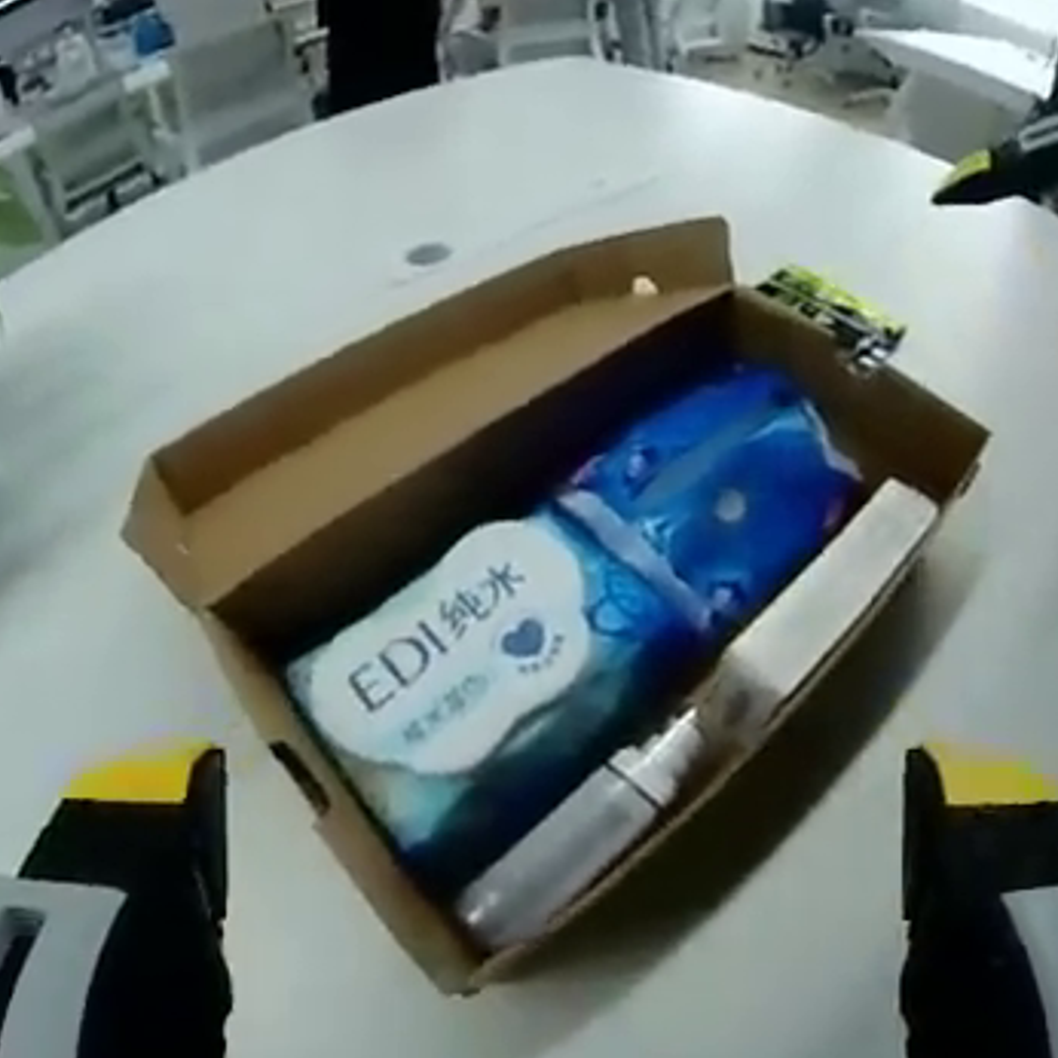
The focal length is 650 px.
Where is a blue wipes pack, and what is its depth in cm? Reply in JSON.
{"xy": [472, 701], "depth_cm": 20.6}
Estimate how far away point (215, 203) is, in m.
0.70
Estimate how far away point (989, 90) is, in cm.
144.5
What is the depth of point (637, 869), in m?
0.22
